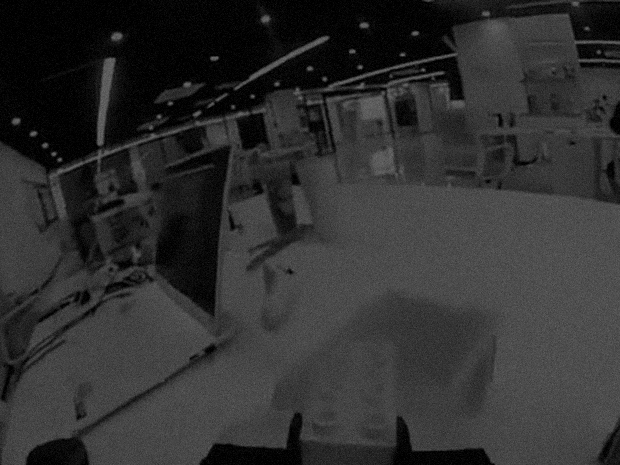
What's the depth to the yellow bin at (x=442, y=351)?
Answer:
About 9.5 inches.
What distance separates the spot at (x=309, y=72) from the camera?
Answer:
About 195.5 inches.
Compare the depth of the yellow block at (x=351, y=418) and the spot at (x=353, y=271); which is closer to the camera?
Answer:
The yellow block at (x=351, y=418).
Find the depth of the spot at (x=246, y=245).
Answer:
About 31.3 inches.
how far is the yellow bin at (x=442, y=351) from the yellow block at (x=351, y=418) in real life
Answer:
About 7.0 inches.
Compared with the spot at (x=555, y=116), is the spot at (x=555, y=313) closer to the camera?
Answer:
Yes.
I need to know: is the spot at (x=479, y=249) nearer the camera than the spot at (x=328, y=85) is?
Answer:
Yes.
